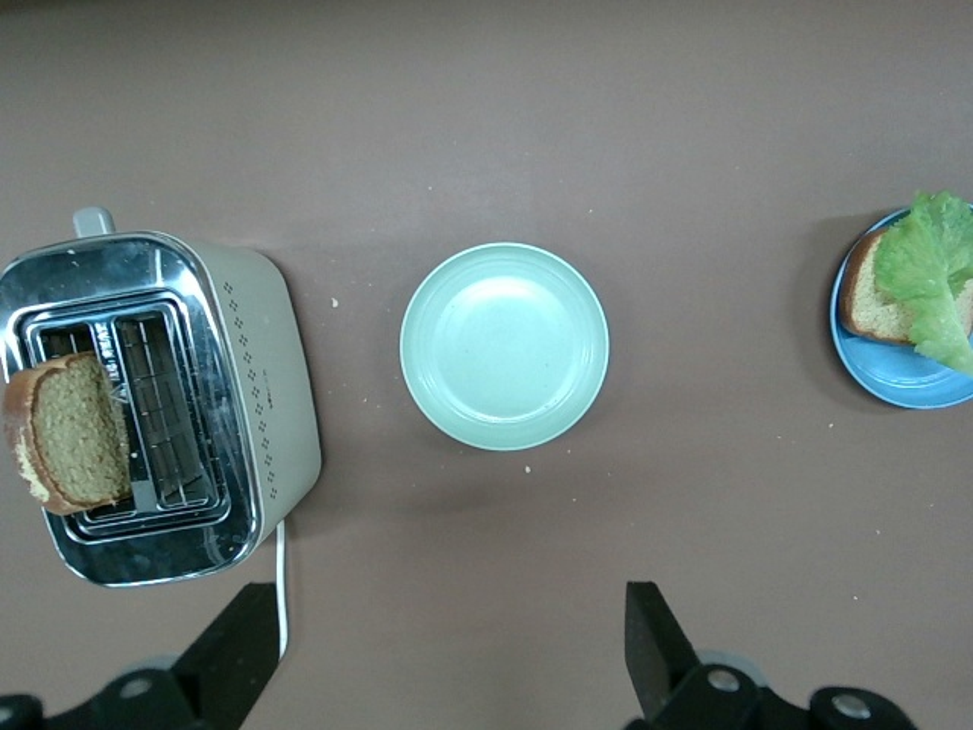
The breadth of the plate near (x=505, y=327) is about 200 millimetres.
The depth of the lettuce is 522 millimetres.
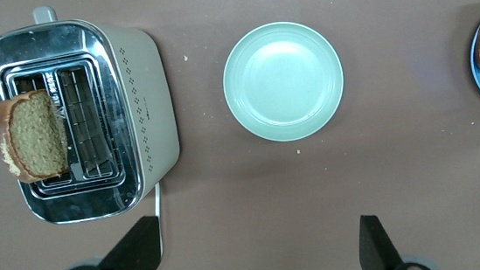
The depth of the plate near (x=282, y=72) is 578 millimetres.
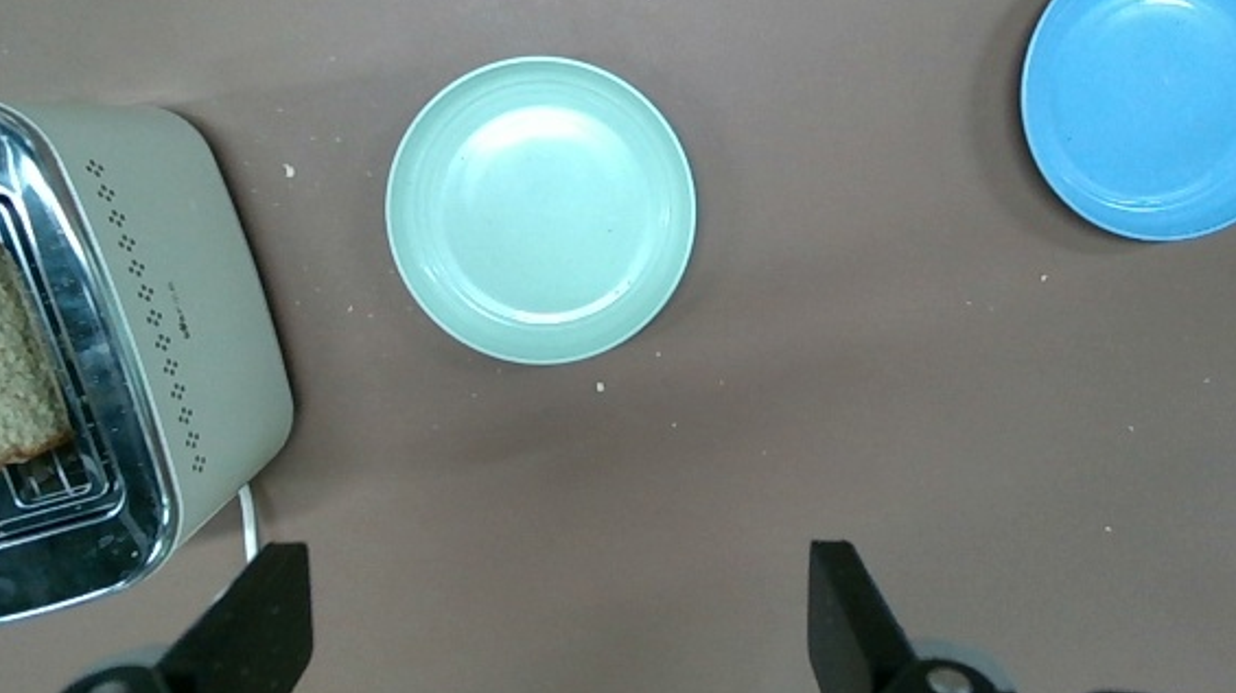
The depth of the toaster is 420 millimetres.
